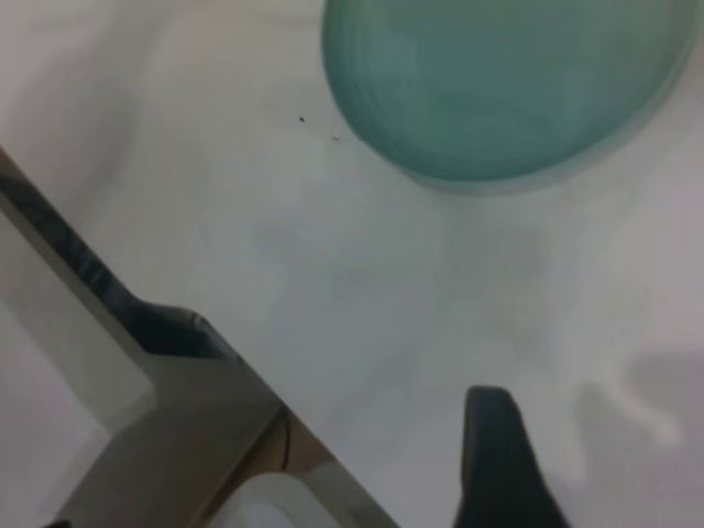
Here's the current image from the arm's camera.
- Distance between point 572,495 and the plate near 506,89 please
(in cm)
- Around 21.2 cm.
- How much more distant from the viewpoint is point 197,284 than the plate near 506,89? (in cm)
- Around 6.4 cm.
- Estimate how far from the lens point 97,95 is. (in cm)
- Around 50.0 cm.
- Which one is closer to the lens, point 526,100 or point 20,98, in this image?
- Point 526,100.
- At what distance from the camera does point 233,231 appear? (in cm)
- Around 42.8 cm.
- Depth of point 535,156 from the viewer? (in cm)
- Around 35.3 cm.
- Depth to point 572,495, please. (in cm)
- Around 31.9 cm.
